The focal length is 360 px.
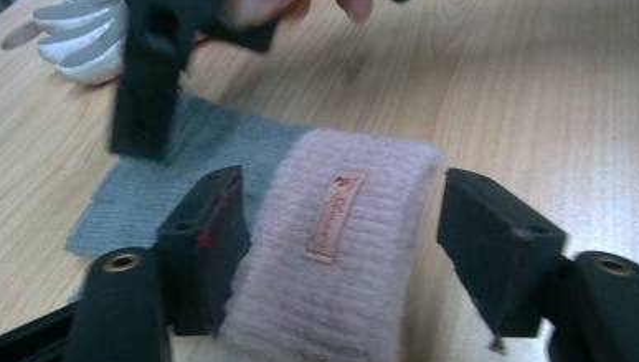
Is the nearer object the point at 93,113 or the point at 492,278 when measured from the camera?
the point at 492,278

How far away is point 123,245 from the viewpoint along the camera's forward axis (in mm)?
158

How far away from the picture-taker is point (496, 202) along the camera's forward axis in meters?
0.081

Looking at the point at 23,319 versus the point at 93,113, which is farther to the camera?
the point at 93,113

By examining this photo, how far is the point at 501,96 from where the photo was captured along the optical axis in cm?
17.0

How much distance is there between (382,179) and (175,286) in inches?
3.46

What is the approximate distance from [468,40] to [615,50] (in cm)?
6.5

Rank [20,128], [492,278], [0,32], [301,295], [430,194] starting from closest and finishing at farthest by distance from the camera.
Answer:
[492,278], [301,295], [430,194], [20,128], [0,32]

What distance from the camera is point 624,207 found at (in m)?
0.130

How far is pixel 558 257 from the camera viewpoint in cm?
7.0

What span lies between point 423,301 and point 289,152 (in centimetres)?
8.2

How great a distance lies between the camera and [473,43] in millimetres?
194

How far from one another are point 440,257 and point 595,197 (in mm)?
61

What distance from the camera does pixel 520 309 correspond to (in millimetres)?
74

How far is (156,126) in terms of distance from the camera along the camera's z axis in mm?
143

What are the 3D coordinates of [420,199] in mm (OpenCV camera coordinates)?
(38, 7, 138)

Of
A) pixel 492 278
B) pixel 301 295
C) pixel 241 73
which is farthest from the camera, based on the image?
pixel 241 73

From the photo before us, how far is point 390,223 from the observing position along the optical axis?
0.418 ft

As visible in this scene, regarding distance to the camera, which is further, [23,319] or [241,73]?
[241,73]

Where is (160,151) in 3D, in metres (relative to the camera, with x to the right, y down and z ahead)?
(-0.069, -0.013, 0.153)

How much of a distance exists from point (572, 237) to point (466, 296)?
4.4 centimetres

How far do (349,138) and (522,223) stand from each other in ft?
0.318

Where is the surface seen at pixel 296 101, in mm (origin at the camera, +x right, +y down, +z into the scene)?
(-13, -44, 199)
